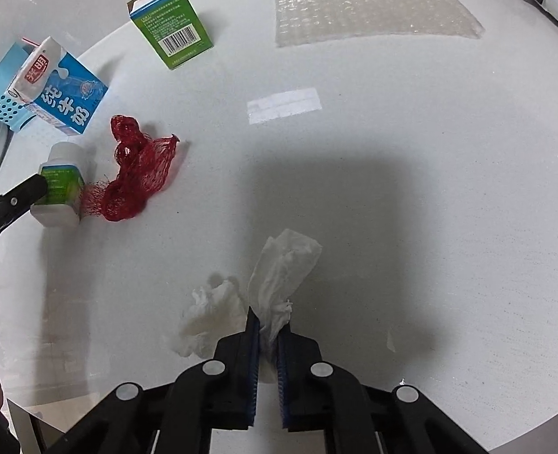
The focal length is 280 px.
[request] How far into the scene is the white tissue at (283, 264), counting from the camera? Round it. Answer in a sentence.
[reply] It's 11 centimeters away.
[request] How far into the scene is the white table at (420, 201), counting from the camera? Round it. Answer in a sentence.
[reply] It's 14 centimeters away.
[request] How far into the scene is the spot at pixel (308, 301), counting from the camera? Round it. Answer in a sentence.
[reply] It's 14 centimeters away.
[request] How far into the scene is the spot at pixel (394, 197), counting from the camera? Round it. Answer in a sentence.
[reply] It's 14 centimeters away.
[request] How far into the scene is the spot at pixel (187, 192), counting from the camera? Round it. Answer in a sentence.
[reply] It's 17 centimeters away.
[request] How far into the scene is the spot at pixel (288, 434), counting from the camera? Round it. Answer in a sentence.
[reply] It's 12 centimeters away.
